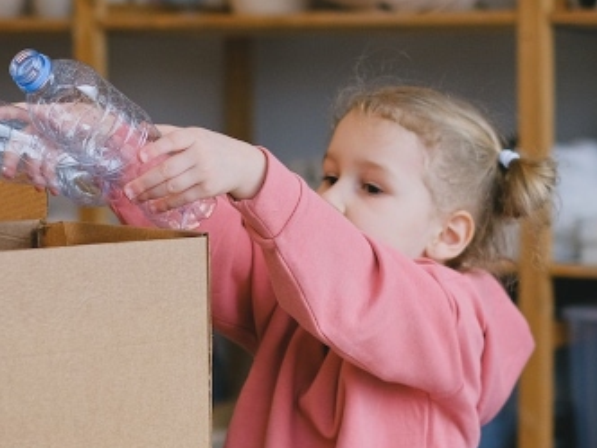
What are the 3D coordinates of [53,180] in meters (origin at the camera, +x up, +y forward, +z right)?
(0.04, 1.19, -0.21)

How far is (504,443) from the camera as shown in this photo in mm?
2793

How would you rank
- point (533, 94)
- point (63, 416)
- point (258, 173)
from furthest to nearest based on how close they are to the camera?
point (533, 94) → point (258, 173) → point (63, 416)

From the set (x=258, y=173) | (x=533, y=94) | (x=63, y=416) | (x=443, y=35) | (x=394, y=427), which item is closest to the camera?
(x=63, y=416)

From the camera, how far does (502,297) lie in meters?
1.59

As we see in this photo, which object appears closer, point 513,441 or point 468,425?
point 468,425

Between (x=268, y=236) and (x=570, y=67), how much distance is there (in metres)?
2.03

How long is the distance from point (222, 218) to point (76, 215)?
5.86 ft

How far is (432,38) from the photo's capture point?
322 centimetres

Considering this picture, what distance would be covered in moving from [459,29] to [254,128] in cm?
70

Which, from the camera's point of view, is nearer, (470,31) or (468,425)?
(468,425)

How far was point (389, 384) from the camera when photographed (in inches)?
56.0

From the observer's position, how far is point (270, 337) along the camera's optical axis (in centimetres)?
149

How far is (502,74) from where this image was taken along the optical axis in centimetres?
315

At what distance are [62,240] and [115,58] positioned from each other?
94.6 inches

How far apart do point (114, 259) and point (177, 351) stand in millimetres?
92

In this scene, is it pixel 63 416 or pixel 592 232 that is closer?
pixel 63 416

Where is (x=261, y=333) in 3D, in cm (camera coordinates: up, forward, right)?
(-12, 153, -4)

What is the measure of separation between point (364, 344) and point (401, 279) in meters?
0.07

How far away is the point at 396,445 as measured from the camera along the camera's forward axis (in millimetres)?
1427

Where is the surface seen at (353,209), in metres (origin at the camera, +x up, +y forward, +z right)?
(0.02, 1.50, 0.06)

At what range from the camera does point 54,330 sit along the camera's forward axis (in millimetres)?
924

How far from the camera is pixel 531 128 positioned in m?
2.67
